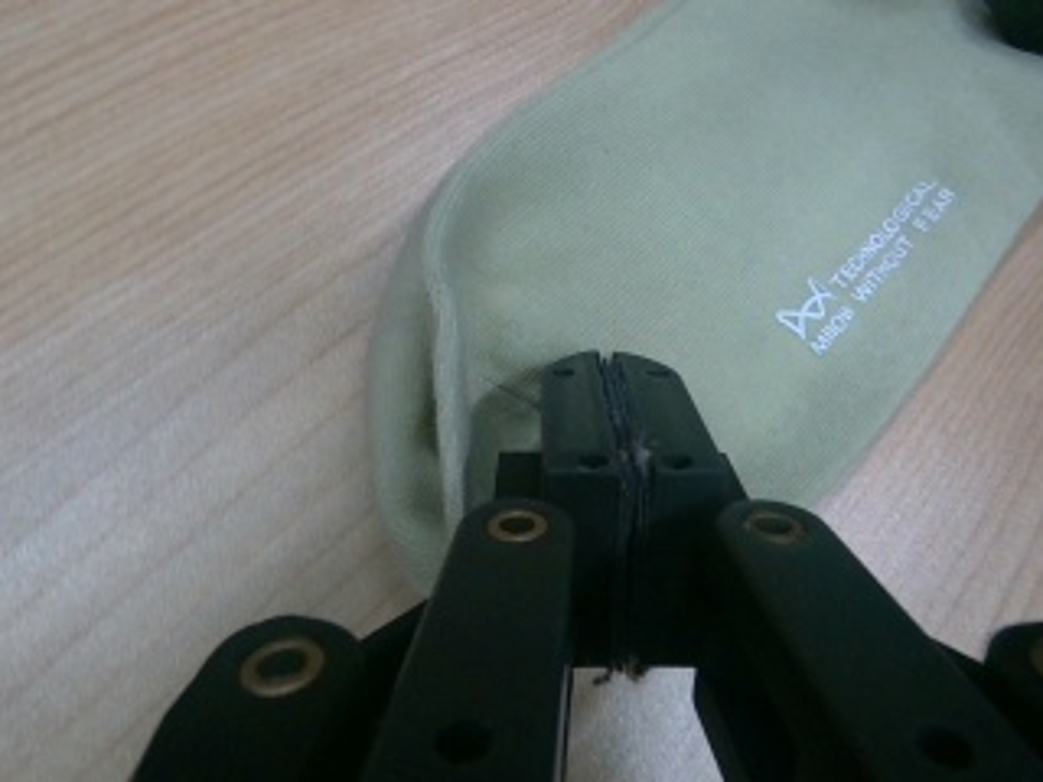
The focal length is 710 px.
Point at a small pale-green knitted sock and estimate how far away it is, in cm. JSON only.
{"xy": [741, 213], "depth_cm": 11.5}
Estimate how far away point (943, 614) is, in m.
0.116
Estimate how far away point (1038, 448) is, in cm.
12.8
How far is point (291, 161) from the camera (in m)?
0.123
